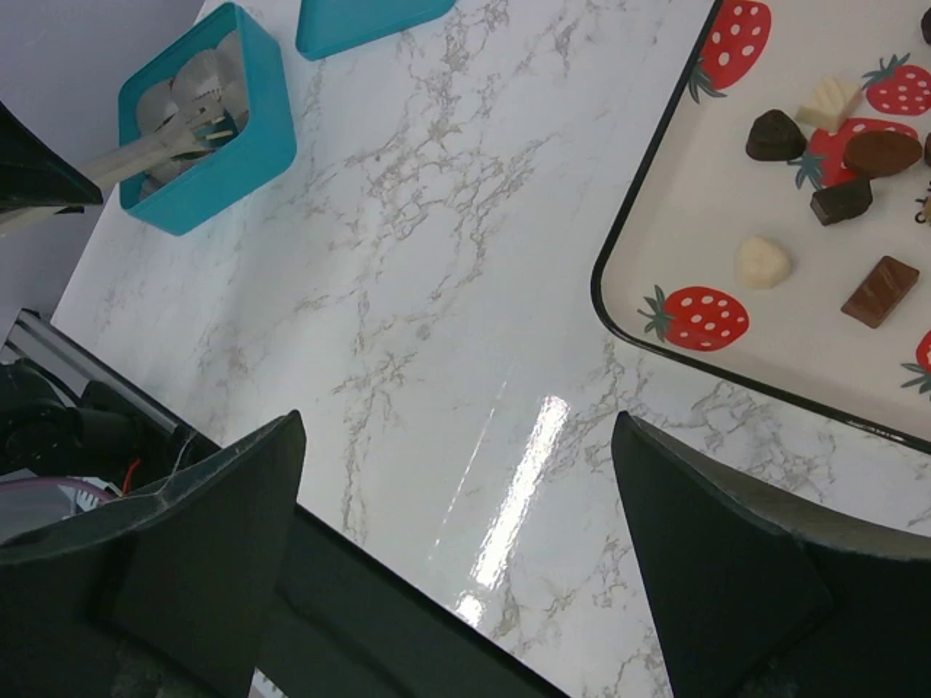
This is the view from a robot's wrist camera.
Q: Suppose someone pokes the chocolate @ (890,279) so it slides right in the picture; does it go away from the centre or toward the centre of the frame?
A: away from the centre
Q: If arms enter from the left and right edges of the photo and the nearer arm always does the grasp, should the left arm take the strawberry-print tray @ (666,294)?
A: no
